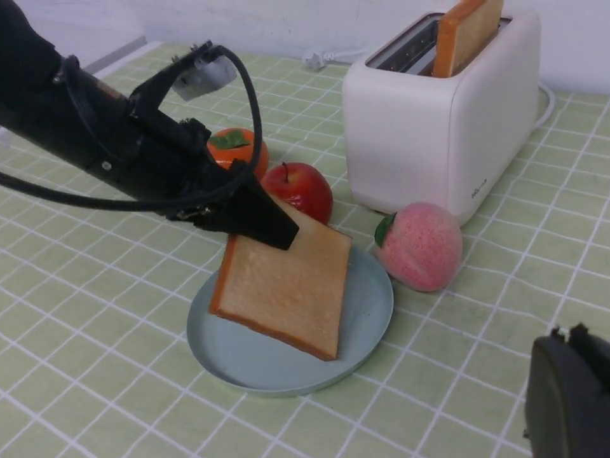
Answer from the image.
> Distance from camera to the orange fruit at pixel x=237, y=149 minus distance to the plate at pixel x=240, y=356: what is it, in cm? Format: JSON
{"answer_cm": 17.6}
> Can you tell how far the surface at x=319, y=207 is from the camera, in cm? Format: JSON
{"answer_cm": 57.3}
> Where along the depth axis is the surface at x=226, y=97, counting from the camera, in cm? Format: JSON
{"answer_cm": 95.4}
> Find the depth of the surface at x=398, y=74. Answer in cm. Format: JSON
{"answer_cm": 50.3}
> At what distance from the camera does the surface at x=5, y=289 appear, in cm? Format: JSON
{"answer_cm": 65.1}
> Looking at this photo, what's the depth of the surface at x=459, y=170, in cm? Format: JSON
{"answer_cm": 50.7}
